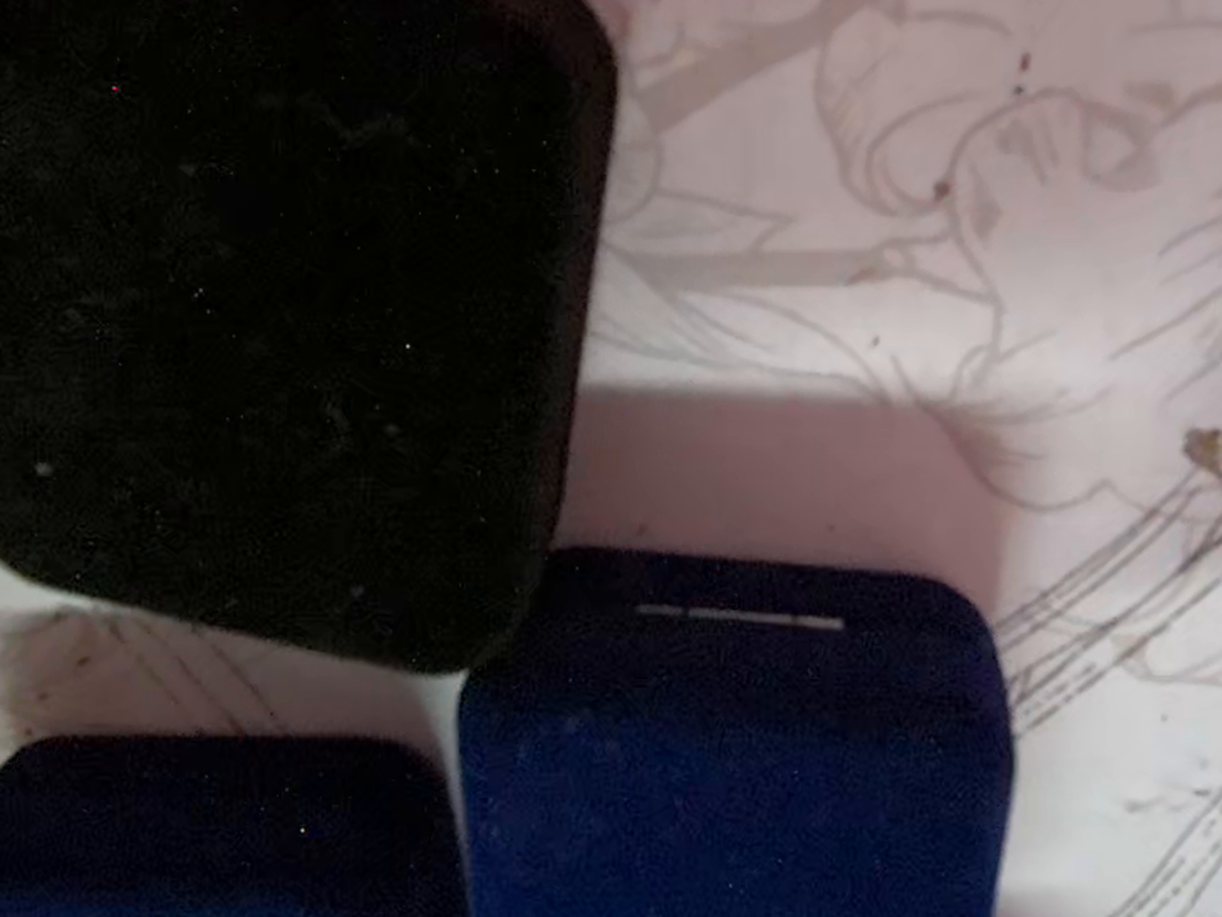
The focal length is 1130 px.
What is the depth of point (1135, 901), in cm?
13.5
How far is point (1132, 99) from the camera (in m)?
0.100
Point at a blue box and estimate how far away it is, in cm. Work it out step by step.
Pixel: (733, 733)
Edge pixels: (465, 813), (994, 879)
Apparent size = sqrt((994 - 465)**2 + (879 - 813)**2) = 533 px
Physical size ~ 5.1 cm
Distance = focal length * physical size / apparent size = 1130 * 5.1 / 533 = 10.8 cm
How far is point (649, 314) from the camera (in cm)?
11.2
